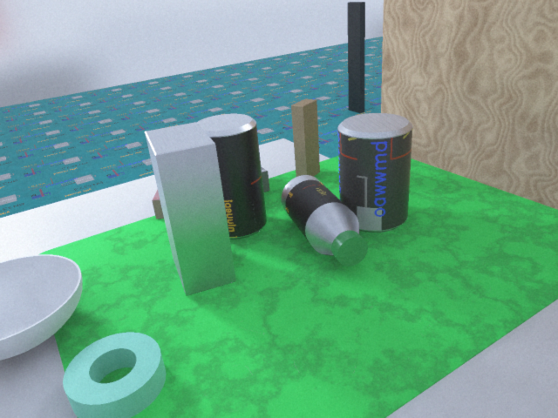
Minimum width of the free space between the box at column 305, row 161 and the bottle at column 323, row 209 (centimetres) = 9.1
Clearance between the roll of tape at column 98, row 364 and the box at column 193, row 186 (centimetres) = 6.9
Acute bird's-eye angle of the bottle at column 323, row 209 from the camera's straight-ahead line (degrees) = 16
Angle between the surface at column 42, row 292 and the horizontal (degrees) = 37
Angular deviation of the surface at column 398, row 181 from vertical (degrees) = 0
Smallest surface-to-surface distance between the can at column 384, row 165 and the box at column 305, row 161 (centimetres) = 9.4
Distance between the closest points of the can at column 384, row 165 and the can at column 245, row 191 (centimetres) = 8.3
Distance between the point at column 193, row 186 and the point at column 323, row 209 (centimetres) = 12.9
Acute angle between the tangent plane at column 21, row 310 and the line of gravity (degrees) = 89
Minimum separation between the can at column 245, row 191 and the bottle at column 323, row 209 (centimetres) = 1.8
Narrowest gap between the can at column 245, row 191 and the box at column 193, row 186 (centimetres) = 1.3
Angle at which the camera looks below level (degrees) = 27
